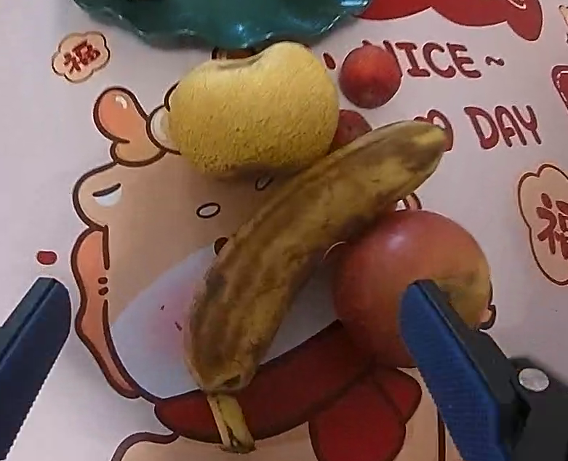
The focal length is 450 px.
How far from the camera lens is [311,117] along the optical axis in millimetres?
173

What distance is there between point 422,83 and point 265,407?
215mm

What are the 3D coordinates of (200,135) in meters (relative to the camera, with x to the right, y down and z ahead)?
(-0.033, -0.037, 0.172)

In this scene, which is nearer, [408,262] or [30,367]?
[30,367]

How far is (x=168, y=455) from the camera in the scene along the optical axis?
0.168 m

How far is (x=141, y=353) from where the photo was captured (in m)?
0.181

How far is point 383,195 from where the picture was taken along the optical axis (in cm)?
17.5

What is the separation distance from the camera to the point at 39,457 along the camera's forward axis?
15.4cm

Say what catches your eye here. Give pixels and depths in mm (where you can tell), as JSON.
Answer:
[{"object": "spotted banana", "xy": [303, 246], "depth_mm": 171}, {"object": "green wavy plate", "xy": [225, 14], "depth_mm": 248}, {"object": "small red fruit", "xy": [368, 75], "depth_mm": 228}, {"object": "yellow pear", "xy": [255, 113], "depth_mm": 165}, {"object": "red apple", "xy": [406, 280]}]

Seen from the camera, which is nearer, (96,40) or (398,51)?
(96,40)

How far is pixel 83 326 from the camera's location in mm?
179

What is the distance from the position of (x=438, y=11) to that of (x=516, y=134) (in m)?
0.116

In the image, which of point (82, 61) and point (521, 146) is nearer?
point (82, 61)

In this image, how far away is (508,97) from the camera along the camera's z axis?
288mm

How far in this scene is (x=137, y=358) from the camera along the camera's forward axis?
0.180 meters

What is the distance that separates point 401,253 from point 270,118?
7.1 centimetres

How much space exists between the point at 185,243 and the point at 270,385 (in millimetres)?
75

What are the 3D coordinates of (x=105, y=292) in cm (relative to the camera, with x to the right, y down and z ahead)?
(-7.8, 2.9, 18.7)
